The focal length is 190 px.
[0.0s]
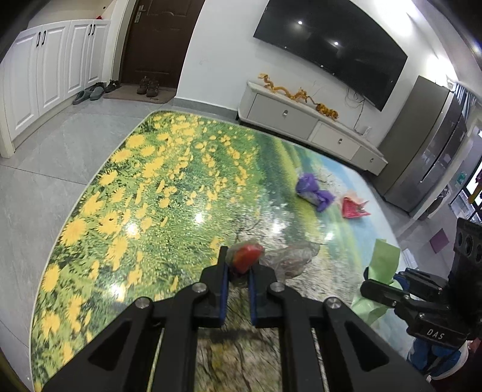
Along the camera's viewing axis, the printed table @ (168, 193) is 205 millimeters out.
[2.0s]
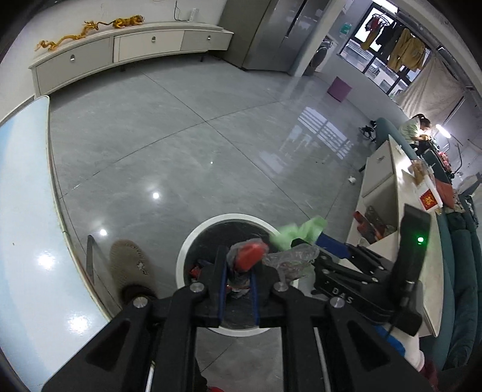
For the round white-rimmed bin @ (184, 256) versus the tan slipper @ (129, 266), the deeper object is the tan slipper.
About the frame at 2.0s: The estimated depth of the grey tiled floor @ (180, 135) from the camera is 824 millimeters.
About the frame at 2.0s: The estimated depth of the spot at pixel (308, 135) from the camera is 1244 millimeters.
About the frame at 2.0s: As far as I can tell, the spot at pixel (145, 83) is 980 millimeters from the camera.
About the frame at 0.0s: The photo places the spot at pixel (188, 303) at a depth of 69 millimeters.
